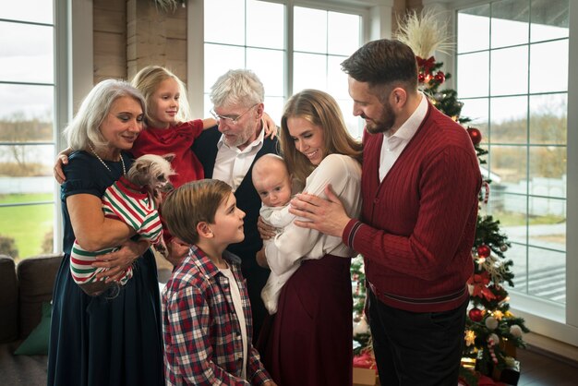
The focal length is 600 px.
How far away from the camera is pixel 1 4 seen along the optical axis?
136 inches

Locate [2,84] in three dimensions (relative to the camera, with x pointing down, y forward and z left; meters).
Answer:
(-0.64, 3.51, 1.69)

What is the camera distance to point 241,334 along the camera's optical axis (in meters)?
1.94

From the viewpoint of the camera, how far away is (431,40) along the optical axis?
3656 millimetres

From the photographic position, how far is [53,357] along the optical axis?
2.14 metres

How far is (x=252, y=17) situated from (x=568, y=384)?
10.7ft

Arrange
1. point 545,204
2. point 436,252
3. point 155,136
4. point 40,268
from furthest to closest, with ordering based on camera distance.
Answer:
point 545,204 > point 40,268 > point 155,136 > point 436,252

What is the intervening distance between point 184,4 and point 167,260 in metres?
2.07

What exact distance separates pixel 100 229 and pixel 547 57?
349cm

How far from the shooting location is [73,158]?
6.62 ft

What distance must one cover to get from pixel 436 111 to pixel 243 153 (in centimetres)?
80

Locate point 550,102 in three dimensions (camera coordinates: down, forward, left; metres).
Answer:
(-0.63, 4.19, -1.84)

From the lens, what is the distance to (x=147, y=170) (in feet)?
6.59

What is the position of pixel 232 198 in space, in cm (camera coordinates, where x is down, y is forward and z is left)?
(2, 198, 19)

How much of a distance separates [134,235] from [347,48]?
3.31m

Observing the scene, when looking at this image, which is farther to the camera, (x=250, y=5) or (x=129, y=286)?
(x=250, y=5)

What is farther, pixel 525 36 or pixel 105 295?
pixel 525 36

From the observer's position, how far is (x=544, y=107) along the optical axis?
4238 mm

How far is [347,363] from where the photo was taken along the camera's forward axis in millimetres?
2137

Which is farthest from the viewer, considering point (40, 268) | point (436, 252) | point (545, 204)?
point (545, 204)

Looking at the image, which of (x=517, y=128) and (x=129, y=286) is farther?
(x=517, y=128)

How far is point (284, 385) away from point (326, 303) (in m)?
0.33

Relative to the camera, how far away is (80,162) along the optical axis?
2.00m
